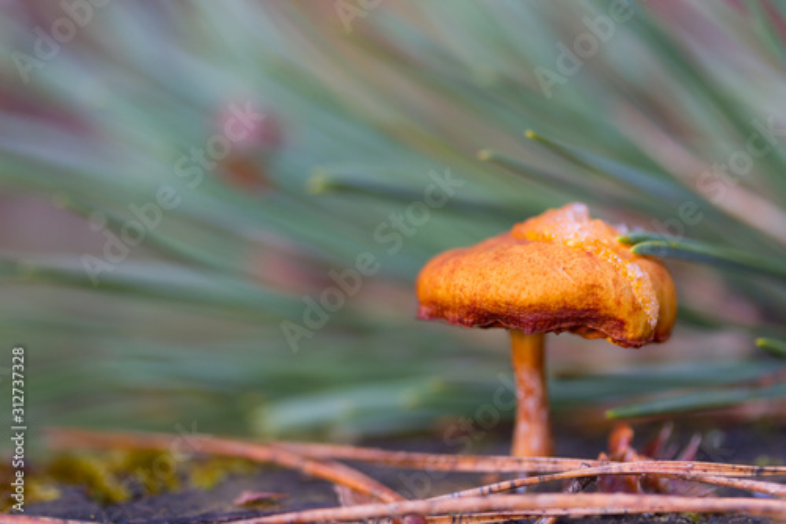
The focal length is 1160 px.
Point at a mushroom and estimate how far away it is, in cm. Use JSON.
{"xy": [549, 298], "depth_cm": 9.9}
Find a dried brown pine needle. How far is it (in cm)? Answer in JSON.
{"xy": [228, 450], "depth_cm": 12.9}
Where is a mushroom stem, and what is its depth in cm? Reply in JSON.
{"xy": [530, 395], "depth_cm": 11.4}
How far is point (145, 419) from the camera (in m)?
0.150
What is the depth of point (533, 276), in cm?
10.0
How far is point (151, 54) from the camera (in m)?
0.147
